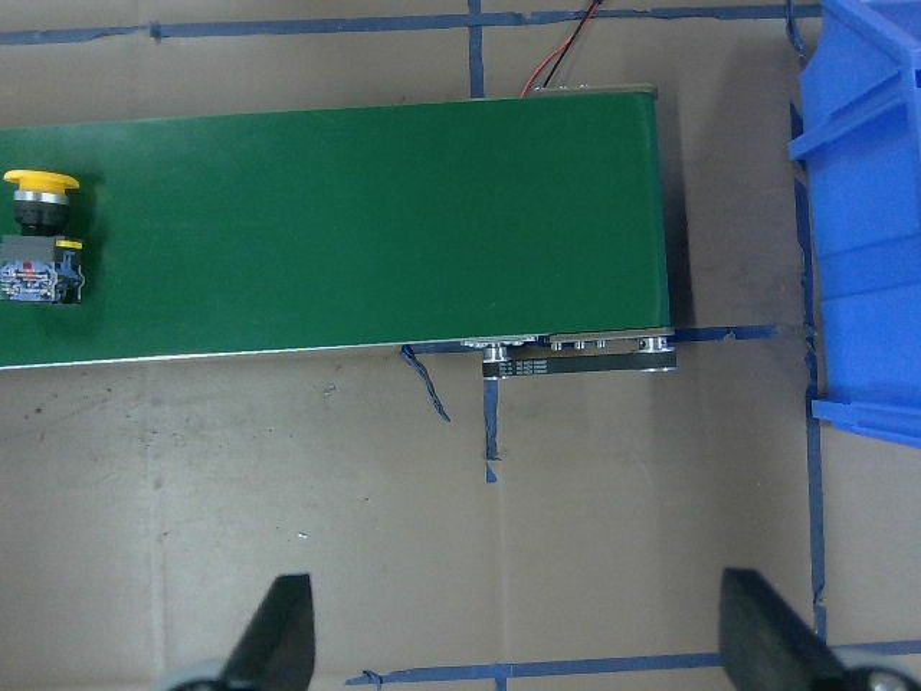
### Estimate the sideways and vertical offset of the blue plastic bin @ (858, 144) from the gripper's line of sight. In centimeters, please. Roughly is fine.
24 cm right, 16 cm up

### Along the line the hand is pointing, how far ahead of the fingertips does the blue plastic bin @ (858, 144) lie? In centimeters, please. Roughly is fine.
28 cm

